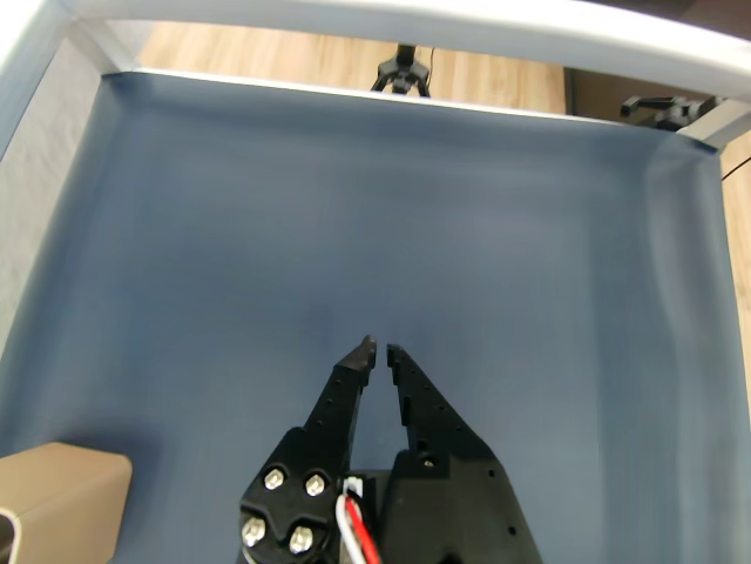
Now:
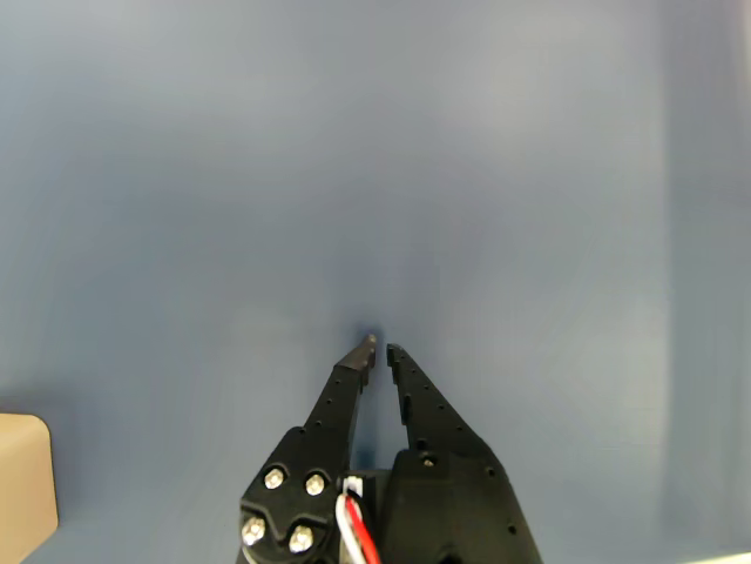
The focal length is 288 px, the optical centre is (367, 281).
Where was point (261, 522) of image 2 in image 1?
on the gripper
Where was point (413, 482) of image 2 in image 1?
on the gripper
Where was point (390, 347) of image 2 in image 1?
on the gripper
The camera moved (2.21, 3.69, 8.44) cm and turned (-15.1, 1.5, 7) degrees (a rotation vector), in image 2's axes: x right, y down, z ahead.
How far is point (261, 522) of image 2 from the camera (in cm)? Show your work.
In image 1: it moves with the camera, so can't triangulate
Estimated depth: about 6.8 cm
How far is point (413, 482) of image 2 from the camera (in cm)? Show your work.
In image 1: it moves with the camera, so can't triangulate
Estimated depth: about 7.3 cm
